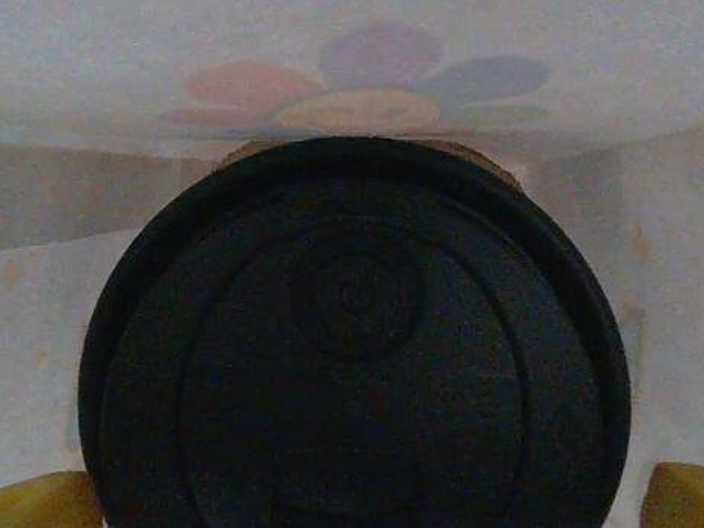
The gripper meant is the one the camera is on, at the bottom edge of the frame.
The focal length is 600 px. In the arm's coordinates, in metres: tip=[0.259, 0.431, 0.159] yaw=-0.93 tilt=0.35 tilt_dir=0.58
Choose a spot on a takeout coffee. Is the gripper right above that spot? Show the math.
Takeout coffee: at (355, 398)
Going straight down, the gripper lands at: (368, 498)
Error right in the picture: about -0.002 m
Error up in the picture: about 0.016 m
Picture right, in the arm's axes = (cos(yaw), sin(yaw)) = (cos(-0.93), sin(-0.93)) = (0.598, -0.802)
Picture up, in the arm's axes = (-sin(yaw), cos(yaw)) = (0.802, 0.598)
Move = error right * picture right + error up * picture up = -0.002 * (0.598, -0.802) + 0.016 * (0.802, 0.598) = (0.012, 0.011) m
Goal = tip + move = (0.259, 0.431) + (0.012, 0.011) = (0.271, 0.442) m
Distance to move = sqrt(0.012^2 + 0.011^2) = 0.016 m
Lined up (within 0.02 m)? 0.016 < 0.02, so yes
